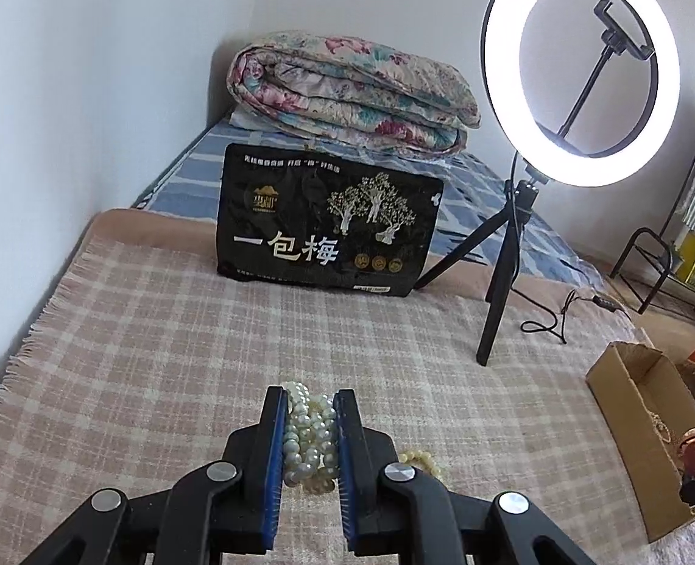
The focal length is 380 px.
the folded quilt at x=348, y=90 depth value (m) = 0.951
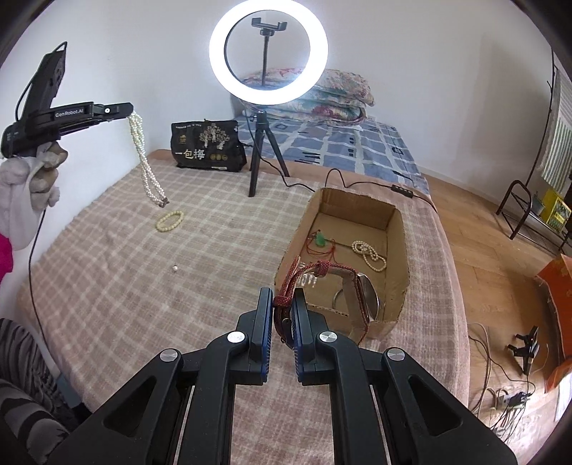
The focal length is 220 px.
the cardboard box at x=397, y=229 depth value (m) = 0.364
